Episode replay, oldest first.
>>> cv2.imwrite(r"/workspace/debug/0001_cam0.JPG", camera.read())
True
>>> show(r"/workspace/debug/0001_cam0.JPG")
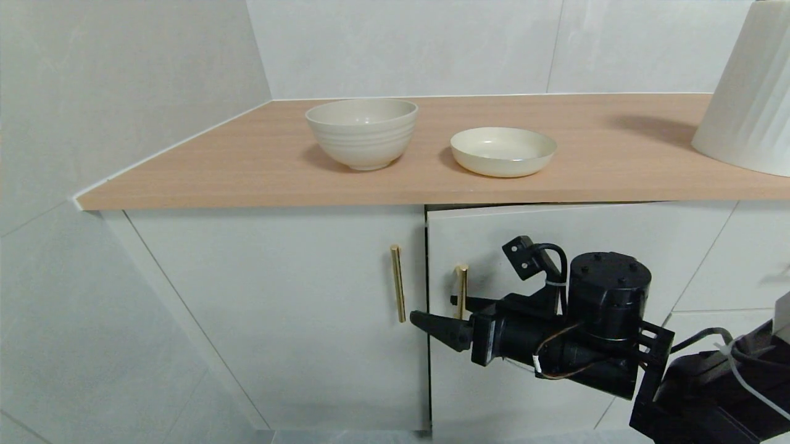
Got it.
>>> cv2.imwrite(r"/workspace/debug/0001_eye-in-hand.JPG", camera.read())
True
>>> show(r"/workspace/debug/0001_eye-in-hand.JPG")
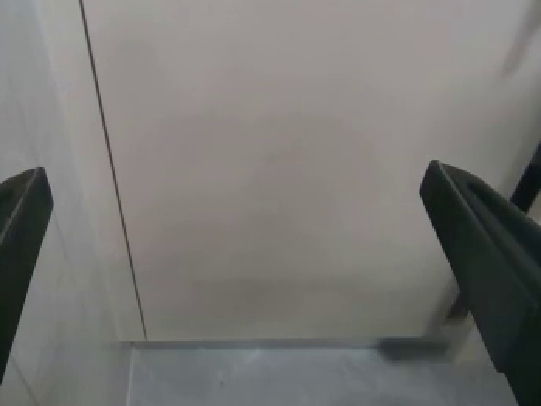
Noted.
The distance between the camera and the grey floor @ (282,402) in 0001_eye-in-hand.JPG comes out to 75.1 cm.
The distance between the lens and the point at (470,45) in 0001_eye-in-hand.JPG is 40.5 cm.
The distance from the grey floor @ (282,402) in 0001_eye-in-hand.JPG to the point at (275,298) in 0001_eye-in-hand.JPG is 21.7 cm.
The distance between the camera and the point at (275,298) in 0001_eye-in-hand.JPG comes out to 62.6 cm.
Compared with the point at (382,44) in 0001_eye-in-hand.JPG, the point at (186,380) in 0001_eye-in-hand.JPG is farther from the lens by 36.2 cm.
